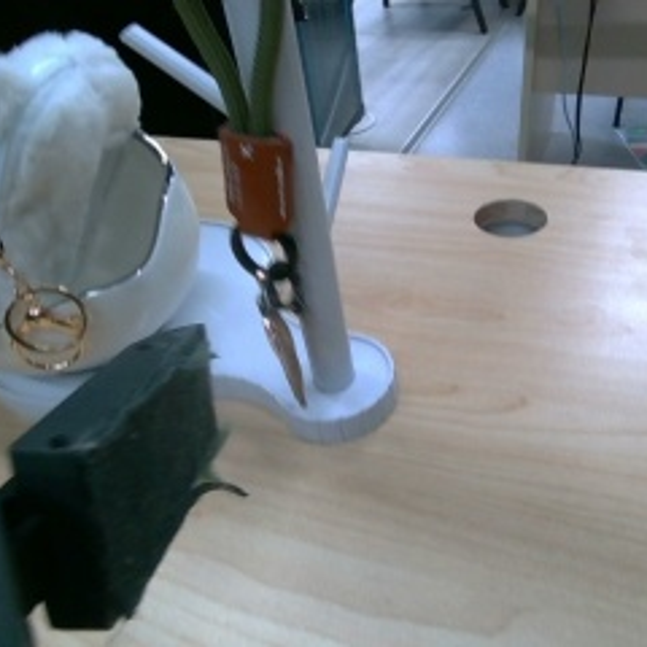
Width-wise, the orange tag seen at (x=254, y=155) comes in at 2.1 cm.
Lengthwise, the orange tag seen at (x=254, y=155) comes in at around 3.4 cm.
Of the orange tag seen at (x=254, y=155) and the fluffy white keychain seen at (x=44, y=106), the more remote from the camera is the fluffy white keychain.
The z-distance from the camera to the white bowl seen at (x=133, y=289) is 25.6 cm.
